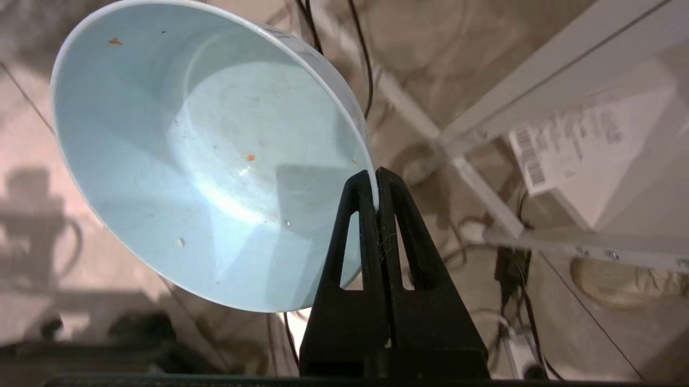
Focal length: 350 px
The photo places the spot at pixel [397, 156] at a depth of 68.6 cm.
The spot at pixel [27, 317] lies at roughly 63.8 cm from the camera.
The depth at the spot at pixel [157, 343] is 63.6 cm.
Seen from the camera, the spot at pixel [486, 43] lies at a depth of 70.9 cm.
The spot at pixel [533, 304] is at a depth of 70.2 cm.
